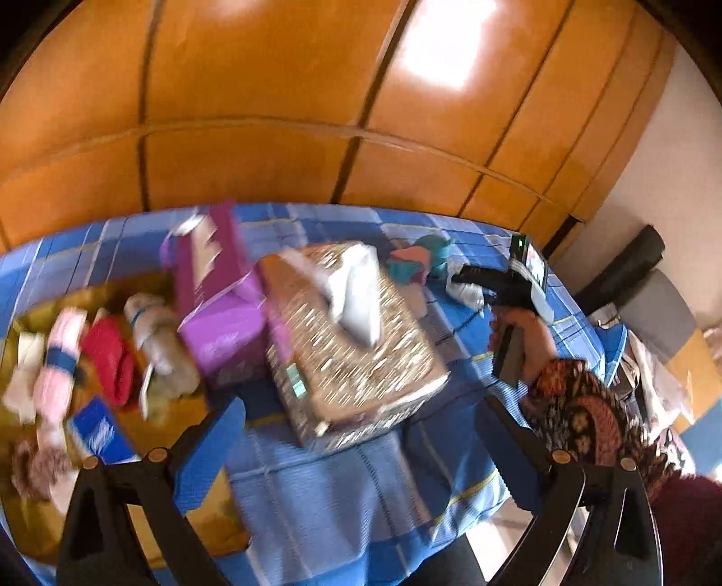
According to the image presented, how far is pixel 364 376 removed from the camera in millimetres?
190

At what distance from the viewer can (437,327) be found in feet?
1.310

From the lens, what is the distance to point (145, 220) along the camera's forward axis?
34.6 cm

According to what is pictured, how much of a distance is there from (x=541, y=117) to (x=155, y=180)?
0.937 metres

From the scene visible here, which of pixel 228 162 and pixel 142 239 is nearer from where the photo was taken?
pixel 142 239

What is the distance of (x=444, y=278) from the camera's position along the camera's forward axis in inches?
18.87

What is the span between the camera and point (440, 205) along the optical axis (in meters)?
0.683

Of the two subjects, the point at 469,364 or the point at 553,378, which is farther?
the point at 469,364

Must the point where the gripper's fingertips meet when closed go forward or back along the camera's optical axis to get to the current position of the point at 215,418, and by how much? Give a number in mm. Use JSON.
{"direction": "back", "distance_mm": 47}

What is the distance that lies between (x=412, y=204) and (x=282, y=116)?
39.1 centimetres

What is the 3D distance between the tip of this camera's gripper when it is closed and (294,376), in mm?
72

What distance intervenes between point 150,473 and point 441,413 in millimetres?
303

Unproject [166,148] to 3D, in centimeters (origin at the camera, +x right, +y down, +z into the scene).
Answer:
(-31.2, -27.0, 30.8)

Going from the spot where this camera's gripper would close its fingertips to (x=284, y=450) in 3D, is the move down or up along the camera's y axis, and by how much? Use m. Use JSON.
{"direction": "down", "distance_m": 0.091}

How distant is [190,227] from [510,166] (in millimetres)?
825

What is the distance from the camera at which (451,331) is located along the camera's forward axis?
40.4 centimetres

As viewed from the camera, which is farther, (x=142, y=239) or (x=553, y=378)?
(x=142, y=239)

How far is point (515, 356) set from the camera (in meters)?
0.301

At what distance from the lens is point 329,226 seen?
472 mm

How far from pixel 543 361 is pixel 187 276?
0.364 m

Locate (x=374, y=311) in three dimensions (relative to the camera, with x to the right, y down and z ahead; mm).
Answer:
(12, -2, 211)

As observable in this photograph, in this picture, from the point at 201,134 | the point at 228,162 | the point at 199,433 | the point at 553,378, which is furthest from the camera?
the point at 228,162

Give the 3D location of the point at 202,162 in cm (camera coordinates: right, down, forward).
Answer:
(-26.5, -25.9, 36.3)

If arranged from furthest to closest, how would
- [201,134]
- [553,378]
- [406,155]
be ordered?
[406,155] → [201,134] → [553,378]

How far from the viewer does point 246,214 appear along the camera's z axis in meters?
0.429

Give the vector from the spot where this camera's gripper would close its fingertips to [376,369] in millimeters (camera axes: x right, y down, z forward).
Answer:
(13, 4, 65)

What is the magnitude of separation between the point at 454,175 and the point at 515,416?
57.3cm
